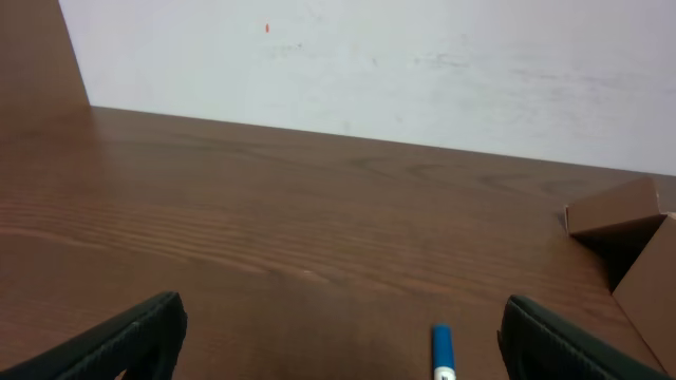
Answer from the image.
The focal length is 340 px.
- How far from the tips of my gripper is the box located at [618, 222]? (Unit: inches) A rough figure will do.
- 14 inches
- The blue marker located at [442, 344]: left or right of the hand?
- Right
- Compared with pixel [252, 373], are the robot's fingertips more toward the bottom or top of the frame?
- Top
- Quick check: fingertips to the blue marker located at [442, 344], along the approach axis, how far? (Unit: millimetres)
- 116 millimetres
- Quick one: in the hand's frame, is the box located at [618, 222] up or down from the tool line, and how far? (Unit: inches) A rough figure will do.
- 4 inches down
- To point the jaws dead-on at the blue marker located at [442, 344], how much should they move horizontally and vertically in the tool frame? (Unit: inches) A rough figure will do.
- 3 inches to the right, 6 inches down
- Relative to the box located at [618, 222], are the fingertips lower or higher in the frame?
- Lower
